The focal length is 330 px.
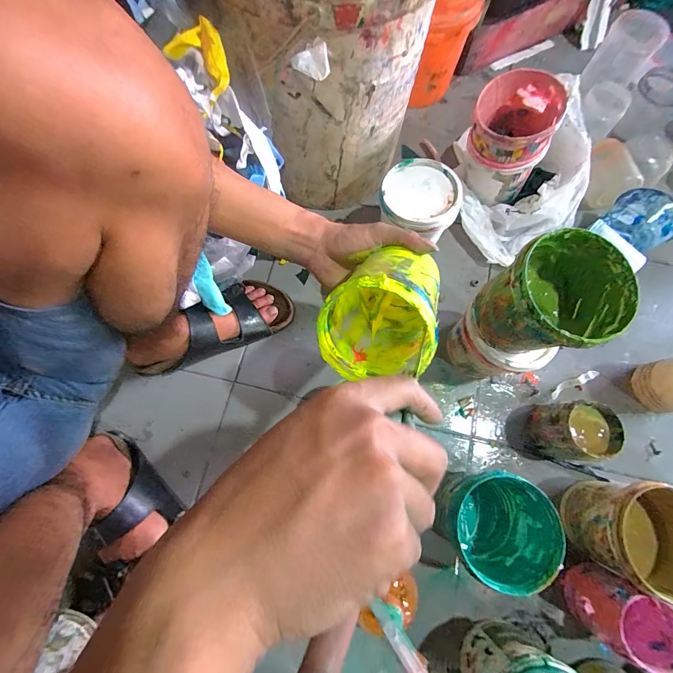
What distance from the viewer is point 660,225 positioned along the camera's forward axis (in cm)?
55.1

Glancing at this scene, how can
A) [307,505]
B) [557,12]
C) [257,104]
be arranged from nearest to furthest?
[307,505] → [257,104] → [557,12]

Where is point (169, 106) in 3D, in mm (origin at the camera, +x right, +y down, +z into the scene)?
(-83, -115, 165)

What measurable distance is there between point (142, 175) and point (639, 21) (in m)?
0.960

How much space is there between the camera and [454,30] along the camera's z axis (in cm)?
59.6

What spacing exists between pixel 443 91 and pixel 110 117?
31.62 inches

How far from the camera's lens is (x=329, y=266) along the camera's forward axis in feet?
1.234

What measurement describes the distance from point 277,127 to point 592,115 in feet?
2.087

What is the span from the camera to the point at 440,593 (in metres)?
0.519

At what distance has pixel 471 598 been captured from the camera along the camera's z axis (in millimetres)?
505

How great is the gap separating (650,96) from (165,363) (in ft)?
3.446

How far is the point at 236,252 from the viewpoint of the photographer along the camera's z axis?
489 mm

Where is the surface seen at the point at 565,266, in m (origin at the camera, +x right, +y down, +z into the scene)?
(0.272, -0.084, 0.394)

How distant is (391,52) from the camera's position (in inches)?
15.82

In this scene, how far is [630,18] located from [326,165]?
0.667 m

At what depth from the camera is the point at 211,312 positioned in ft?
1.690

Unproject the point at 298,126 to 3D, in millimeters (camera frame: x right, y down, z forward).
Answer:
(-56, -306, 483)

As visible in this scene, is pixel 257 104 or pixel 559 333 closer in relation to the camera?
pixel 559 333

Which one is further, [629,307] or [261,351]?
[261,351]

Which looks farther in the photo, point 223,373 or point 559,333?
point 223,373

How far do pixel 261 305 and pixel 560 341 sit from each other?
1.378 ft

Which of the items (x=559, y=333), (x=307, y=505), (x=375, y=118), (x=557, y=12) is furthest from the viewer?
(x=557, y=12)

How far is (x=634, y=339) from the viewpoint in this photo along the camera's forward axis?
1.937 ft
